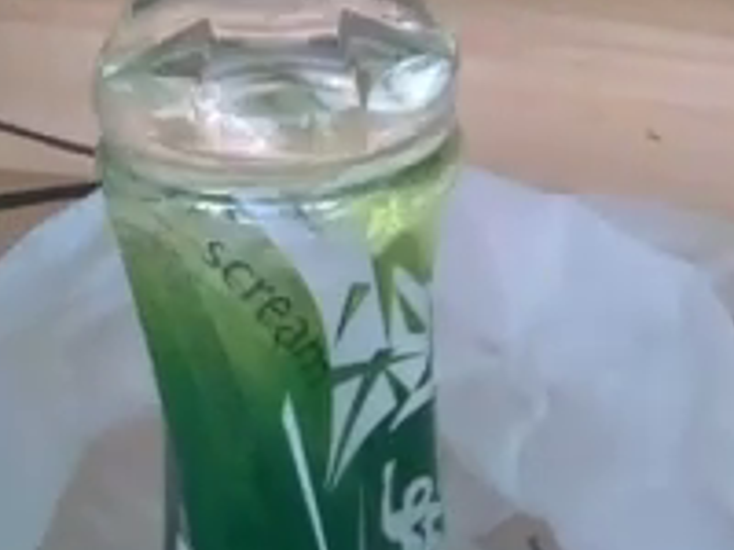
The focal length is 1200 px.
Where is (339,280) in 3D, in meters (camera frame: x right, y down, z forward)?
(-0.005, 0.001, 0.206)

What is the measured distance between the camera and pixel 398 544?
25.1cm

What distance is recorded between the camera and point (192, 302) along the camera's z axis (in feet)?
0.68

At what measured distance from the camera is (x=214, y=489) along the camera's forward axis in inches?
9.22

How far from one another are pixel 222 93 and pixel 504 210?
0.17 metres

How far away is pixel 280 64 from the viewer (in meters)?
0.19

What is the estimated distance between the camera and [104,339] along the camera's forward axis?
311 mm

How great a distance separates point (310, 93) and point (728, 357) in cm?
17.2

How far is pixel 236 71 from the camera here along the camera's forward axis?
0.626ft

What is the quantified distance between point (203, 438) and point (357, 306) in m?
0.04

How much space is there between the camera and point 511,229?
0.34 metres

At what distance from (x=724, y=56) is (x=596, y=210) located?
0.15m

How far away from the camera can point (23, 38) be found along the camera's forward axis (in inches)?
21.00

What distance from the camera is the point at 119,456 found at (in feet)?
1.13

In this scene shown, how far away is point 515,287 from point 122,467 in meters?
0.12

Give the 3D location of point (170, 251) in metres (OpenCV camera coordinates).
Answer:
(-0.033, -0.004, 0.204)

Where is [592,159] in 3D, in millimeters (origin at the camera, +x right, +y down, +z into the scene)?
(91, -47, 495)

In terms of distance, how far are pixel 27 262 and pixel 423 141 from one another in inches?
4.51
